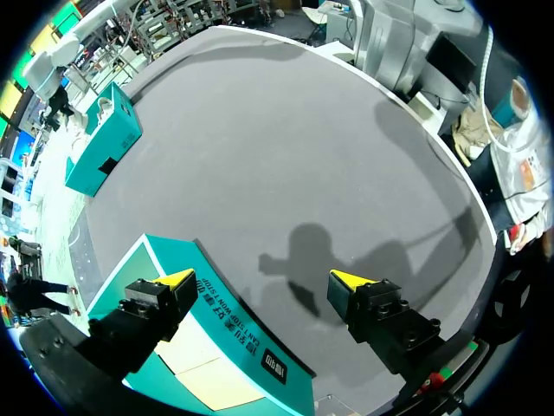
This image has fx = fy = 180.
Q: How far does the spot at pixel 234,323 lie from the point of view of this shot, in centimetres?
A: 22.6 cm
Q: Please tell me the depth of the spot at pixel 180,186 as seen from the camera. (Unit: centimetres)
A: 36.7 cm
Q: does the spot at pixel 229,267 exceed 10 cm in distance from the camera
A: yes
Q: How far is the spot at pixel 280,179 to the spot at pixel 234,323, in centimetres?
A: 26.0 cm
Q: Find the distance between the spot at pixel 344,341 and the camera. (Unit: centimetres)
A: 25.4 cm
